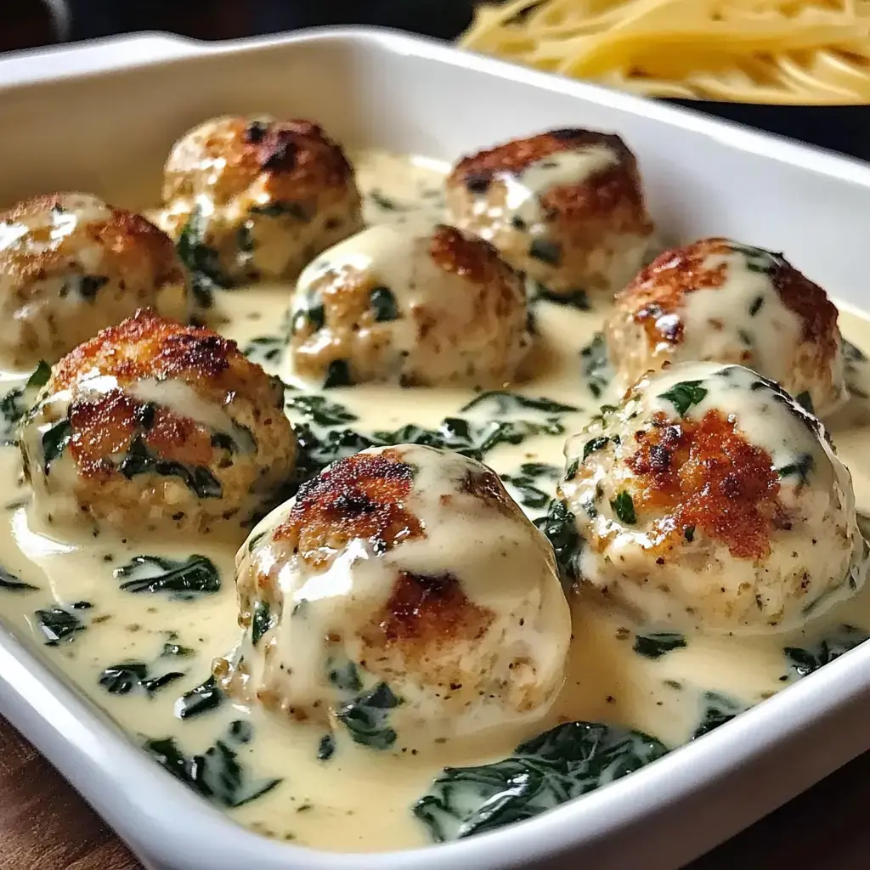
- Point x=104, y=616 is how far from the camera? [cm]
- 28.4 centimetres
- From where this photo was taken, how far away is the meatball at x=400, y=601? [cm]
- 25.5 centimetres
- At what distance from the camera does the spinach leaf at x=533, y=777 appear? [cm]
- 25.3 centimetres
